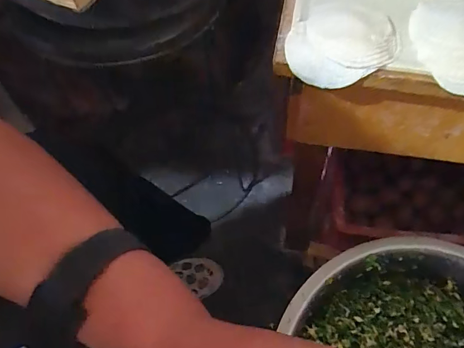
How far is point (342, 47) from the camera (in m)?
0.327
